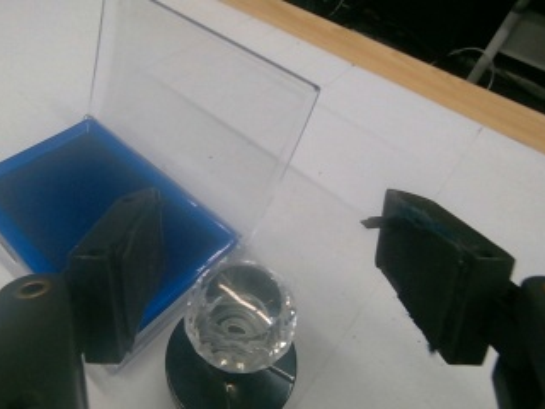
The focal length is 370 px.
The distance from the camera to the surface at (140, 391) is 15.2 cm.
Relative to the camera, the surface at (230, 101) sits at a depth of 18.2 cm.
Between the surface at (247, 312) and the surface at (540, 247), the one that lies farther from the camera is the surface at (540, 247).
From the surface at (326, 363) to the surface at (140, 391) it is 8.3 cm.
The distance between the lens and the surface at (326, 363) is 17.3 cm.
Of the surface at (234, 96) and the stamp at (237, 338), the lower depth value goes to the stamp at (237, 338).
